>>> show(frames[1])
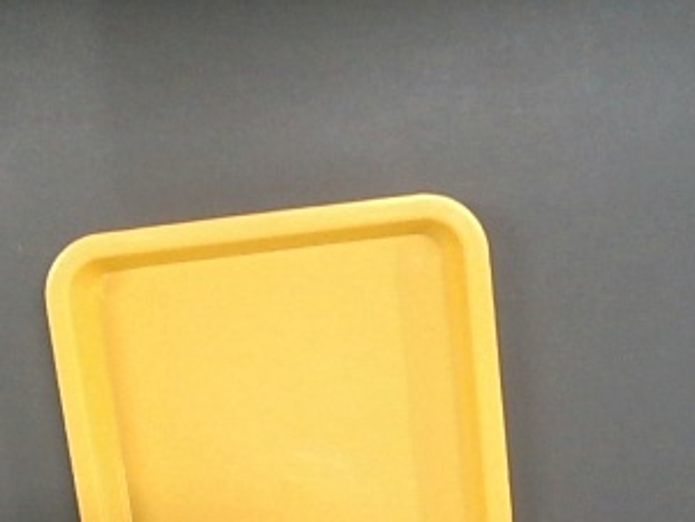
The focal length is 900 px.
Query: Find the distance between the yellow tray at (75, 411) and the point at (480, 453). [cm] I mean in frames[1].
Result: 25.0
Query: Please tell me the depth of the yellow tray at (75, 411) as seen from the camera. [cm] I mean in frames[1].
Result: 53.4
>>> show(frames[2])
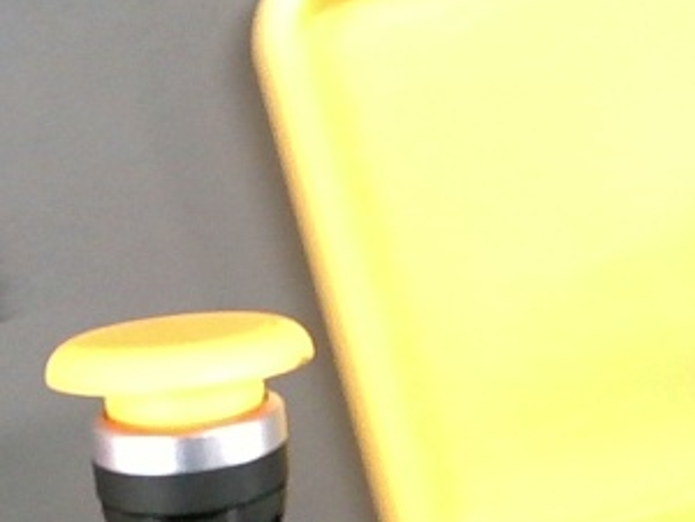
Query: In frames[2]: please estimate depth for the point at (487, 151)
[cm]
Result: 43.1
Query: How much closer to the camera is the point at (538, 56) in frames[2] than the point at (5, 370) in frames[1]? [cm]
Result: 13.0
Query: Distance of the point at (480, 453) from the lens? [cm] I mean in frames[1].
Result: 54.6
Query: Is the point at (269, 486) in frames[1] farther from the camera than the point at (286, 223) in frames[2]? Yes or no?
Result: yes
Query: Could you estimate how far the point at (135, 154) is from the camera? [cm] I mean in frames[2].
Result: 40.4
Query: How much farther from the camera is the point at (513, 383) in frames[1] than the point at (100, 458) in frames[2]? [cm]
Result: 44.5
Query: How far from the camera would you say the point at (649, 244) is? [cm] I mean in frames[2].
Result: 45.4
